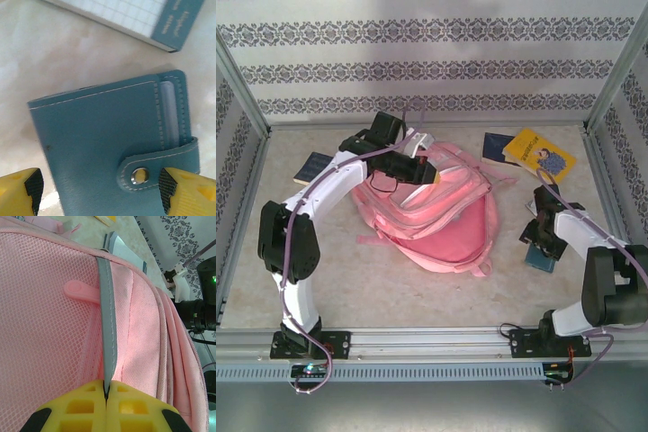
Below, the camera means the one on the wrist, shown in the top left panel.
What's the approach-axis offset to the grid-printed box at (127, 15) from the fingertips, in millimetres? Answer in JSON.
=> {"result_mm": 24}
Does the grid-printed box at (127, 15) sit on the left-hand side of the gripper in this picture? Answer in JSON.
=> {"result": false}
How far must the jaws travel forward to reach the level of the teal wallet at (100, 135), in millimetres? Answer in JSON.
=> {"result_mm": 5}
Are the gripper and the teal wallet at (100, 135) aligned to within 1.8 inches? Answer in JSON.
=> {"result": true}
